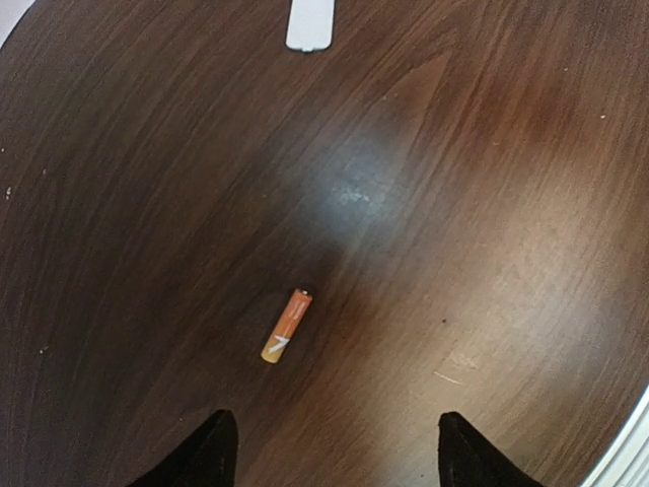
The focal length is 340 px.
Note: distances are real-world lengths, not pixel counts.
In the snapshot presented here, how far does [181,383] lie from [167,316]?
0.143 feet

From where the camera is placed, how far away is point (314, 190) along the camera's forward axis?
0.187 m

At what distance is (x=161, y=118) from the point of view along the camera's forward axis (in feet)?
0.635

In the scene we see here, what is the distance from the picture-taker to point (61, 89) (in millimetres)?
201

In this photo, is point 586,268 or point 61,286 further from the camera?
point 61,286

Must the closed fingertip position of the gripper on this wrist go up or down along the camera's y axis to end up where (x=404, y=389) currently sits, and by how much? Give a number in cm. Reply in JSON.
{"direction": "down", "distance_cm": 2.5}

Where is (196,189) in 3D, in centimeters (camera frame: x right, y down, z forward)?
(-8.2, -3.9, 19.1)

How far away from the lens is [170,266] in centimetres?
19.2

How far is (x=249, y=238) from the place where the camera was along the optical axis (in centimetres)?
18.9

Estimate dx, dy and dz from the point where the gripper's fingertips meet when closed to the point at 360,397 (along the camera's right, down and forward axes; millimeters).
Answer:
(15, 30, 92)

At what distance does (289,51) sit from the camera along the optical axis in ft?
0.620

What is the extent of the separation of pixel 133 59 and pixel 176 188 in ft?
0.384

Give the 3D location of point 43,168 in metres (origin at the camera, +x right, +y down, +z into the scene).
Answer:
(-0.233, -0.068, 0.200)

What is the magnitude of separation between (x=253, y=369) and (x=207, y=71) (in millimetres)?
191

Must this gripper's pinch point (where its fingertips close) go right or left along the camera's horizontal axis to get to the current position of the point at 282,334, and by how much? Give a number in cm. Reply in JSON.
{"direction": "left", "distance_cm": 2.8}

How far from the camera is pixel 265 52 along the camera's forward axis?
190mm

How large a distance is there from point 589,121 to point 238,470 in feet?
1.098

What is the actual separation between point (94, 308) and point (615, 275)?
356mm

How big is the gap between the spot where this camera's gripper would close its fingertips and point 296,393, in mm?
101

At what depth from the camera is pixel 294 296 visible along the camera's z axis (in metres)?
0.180

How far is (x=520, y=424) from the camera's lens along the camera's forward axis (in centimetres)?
17.9

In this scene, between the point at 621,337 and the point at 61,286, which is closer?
the point at 621,337

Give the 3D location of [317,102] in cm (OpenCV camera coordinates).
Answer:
(-0.9, -8.9, 18.8)

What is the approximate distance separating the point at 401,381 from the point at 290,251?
9.8cm
